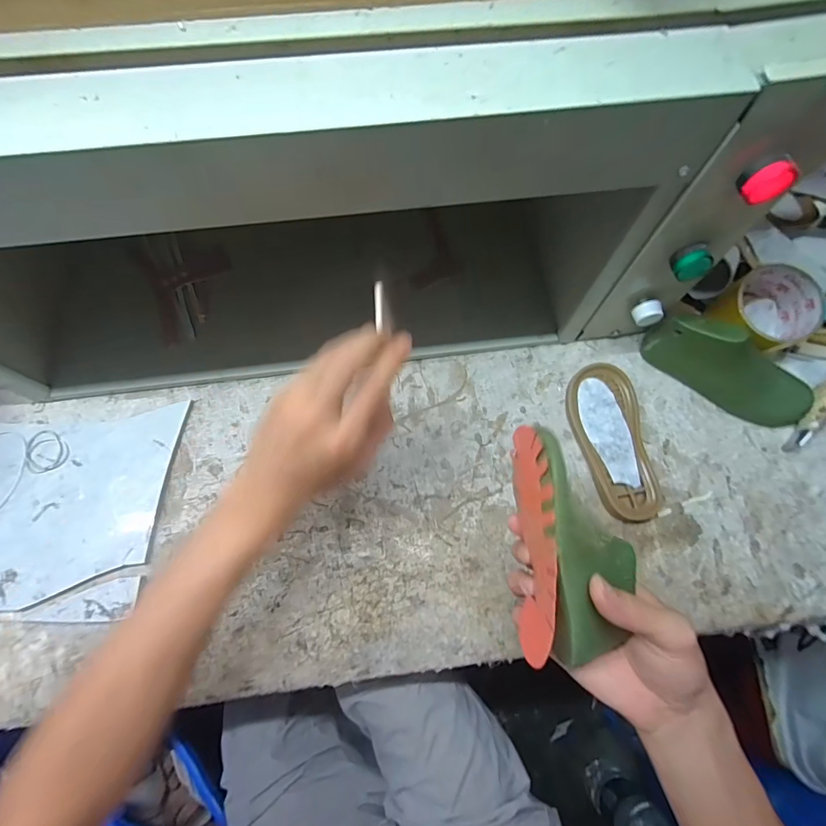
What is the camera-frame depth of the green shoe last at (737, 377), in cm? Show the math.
Edge pixels: (657, 325), (805, 417)
True span across the line of sight ≈ 17.6 cm
Span in pixels = √((805 - 657)² + (417 - 325)²) = 174 px
Focal length ≈ 420 px
Depth = focal length · true span / span in pixels = 420 · 17.6 / 174 = 42.5 cm
